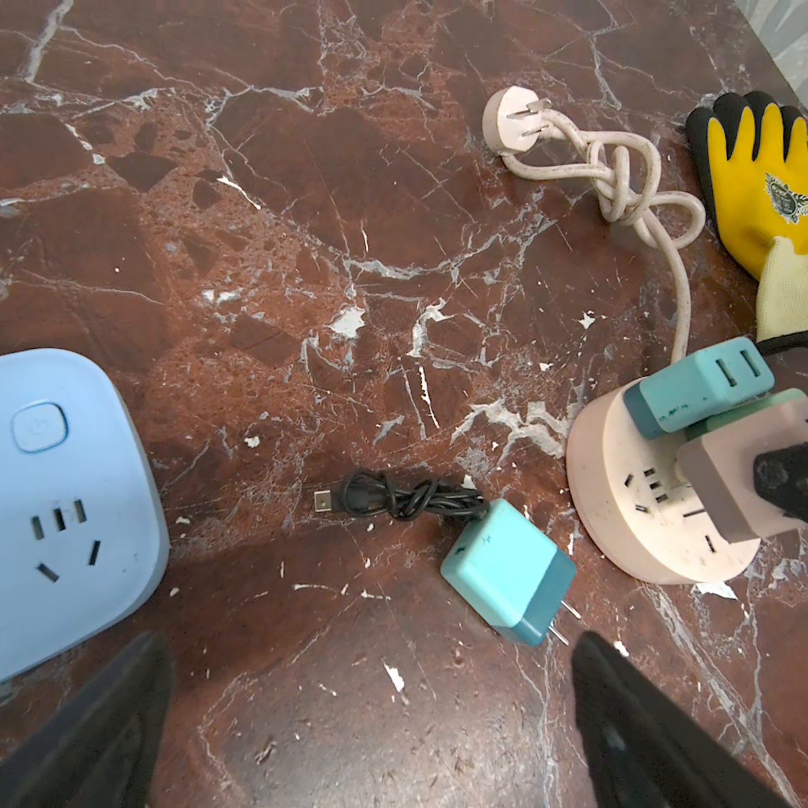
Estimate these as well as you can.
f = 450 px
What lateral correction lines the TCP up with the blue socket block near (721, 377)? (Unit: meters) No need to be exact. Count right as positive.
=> +0.15
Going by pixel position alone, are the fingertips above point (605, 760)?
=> yes
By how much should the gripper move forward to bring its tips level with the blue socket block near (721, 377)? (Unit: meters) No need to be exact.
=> 0.12
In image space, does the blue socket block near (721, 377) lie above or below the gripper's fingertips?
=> above
